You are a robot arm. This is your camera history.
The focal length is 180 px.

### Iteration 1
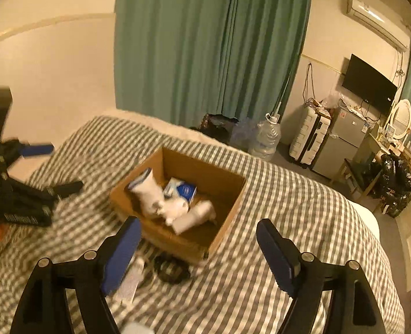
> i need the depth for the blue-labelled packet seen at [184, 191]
Depth: 0.44 meters.
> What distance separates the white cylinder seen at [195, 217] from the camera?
The camera is 0.37 meters from the white cylinder seen at [195, 217].
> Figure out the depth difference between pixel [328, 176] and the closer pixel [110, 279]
Something like 1.64 meters.
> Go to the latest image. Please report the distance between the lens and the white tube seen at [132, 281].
Roughly 0.26 meters from the viewpoint.

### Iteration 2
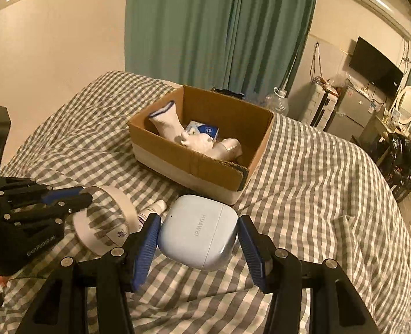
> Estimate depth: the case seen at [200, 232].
The depth is 0.10 meters.
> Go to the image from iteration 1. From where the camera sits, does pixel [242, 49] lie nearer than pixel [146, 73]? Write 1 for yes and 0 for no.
0

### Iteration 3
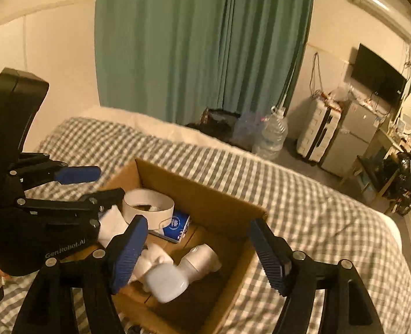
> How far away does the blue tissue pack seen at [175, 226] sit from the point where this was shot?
0.28 meters, roughly.
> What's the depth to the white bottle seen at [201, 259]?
Looks like 0.23 meters.
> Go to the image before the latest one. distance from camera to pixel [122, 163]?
Roughly 0.34 meters.
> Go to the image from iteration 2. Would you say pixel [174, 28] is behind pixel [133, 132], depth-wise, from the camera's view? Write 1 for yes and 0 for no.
1
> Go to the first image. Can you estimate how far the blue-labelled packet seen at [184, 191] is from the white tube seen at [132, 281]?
The distance is about 0.25 meters.
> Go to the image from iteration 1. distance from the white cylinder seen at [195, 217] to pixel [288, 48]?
That's roughly 2.19 meters.
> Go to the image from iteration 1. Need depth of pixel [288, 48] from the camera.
It's about 1.60 meters away.
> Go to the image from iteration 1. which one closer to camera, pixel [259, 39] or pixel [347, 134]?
Pixel [347, 134] is closest.
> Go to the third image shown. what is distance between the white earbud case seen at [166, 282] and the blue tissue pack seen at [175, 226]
Somewhere around 0.10 meters.
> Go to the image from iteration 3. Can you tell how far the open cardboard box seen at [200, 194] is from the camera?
I'd say 0.26 meters.
